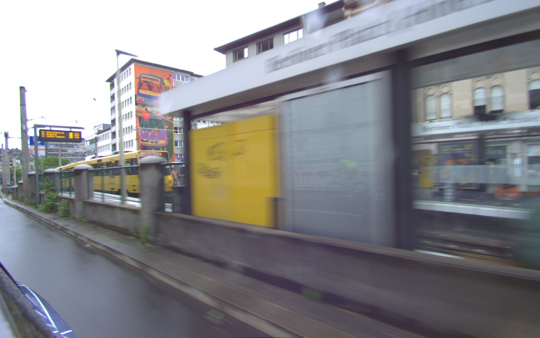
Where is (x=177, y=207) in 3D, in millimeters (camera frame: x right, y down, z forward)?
(-5392, 2333, 17089)

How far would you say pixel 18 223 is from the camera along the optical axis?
923 cm

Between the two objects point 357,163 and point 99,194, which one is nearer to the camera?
point 357,163

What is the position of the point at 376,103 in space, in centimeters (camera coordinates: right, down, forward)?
(112, -63, 284)

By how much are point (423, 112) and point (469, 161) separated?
0.56 metres

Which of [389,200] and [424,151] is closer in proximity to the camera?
[424,151]

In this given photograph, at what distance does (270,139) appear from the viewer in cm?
391

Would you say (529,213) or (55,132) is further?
(55,132)

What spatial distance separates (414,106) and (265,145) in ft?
6.40

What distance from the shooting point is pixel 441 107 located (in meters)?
2.46

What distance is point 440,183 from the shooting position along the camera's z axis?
8.51 feet

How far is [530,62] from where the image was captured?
3.28 m

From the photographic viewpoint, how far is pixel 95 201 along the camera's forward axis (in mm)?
7899

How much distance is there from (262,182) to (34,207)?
13.4m

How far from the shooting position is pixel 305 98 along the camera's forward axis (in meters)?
3.39

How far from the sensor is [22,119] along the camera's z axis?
16140 millimetres

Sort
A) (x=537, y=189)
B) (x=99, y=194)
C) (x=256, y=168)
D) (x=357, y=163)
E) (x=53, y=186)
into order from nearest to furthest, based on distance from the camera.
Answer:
(x=537, y=189)
(x=357, y=163)
(x=256, y=168)
(x=99, y=194)
(x=53, y=186)

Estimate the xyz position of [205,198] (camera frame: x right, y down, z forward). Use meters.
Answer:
(-1.06, 0.53, 4.93)

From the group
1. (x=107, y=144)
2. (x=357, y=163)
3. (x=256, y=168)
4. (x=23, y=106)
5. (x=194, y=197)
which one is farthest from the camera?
(x=107, y=144)

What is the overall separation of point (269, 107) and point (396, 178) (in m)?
2.94

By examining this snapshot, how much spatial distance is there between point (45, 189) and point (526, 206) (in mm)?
15570

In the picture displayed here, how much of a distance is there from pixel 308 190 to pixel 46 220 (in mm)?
9382

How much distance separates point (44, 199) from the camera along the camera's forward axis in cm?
1135
